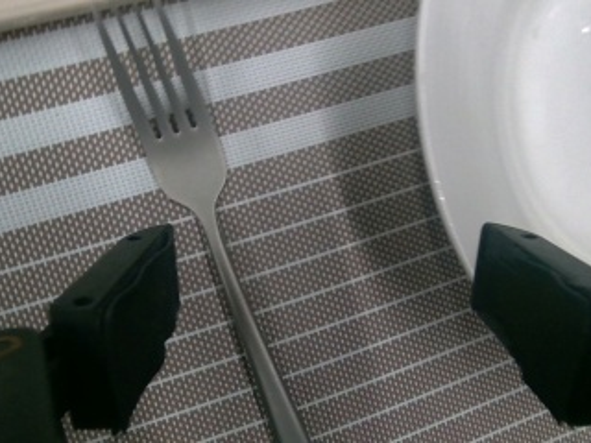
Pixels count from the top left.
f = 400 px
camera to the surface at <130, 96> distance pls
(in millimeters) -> Depth: 129 mm.
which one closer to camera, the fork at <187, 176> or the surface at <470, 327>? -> The fork at <187, 176>, I think.
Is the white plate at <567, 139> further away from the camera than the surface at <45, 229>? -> yes
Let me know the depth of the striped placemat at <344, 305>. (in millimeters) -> I'd estimate 146 mm.
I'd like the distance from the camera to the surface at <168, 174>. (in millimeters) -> The camera is 132 mm from the surface at <168, 174>.
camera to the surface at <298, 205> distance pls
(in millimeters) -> The surface at <298, 205> sits about 141 mm away.
